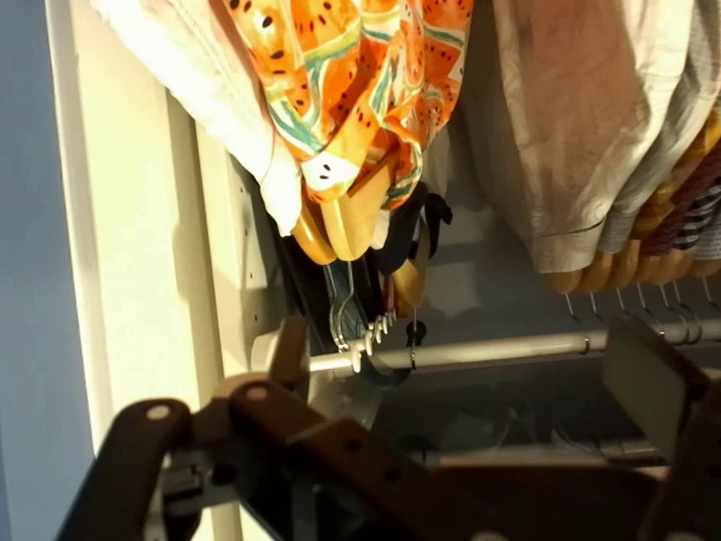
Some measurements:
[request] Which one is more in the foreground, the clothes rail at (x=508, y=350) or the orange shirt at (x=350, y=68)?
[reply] the orange shirt
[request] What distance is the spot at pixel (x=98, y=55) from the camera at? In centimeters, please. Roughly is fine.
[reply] around 29 cm
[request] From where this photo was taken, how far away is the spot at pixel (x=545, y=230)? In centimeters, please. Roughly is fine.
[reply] around 62 cm
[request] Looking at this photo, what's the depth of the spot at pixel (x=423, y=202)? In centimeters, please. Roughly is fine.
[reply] around 64 cm
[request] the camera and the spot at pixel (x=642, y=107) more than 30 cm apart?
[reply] yes
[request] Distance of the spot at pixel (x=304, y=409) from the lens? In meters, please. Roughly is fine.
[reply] around 0.11 m
